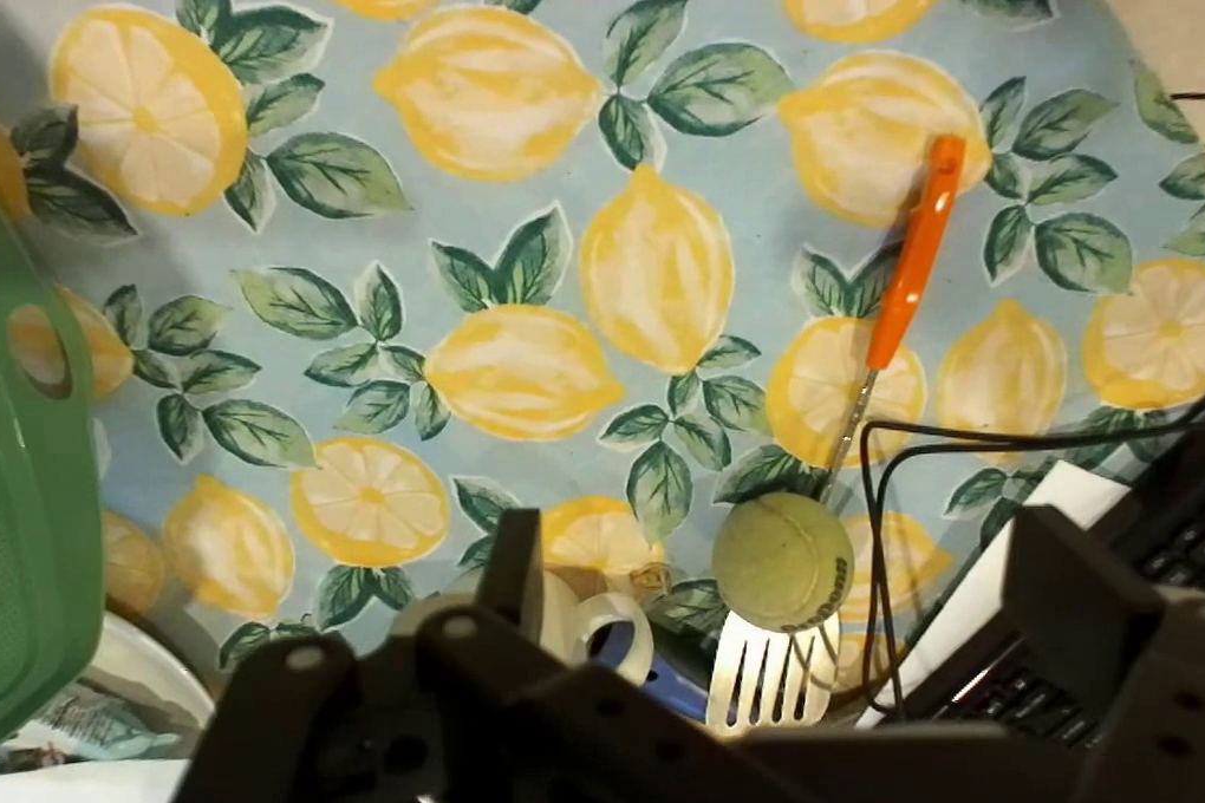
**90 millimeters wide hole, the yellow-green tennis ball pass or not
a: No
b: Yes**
b

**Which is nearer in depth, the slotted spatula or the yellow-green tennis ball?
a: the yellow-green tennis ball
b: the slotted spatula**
a

